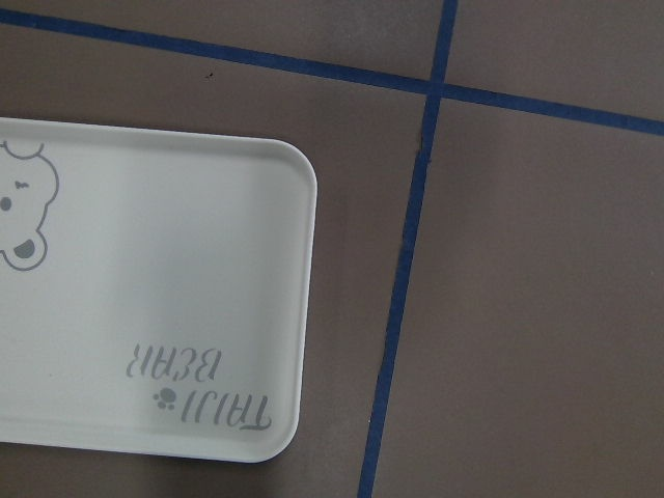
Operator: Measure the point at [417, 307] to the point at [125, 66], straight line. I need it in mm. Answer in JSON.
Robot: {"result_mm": 268}
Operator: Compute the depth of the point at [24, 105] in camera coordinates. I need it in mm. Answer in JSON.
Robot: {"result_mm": 337}
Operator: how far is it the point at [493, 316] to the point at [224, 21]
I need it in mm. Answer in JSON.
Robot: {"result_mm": 283}
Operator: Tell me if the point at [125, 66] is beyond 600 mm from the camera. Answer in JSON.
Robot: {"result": false}
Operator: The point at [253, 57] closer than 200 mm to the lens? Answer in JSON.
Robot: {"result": false}
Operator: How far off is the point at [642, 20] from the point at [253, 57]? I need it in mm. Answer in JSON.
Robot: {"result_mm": 279}
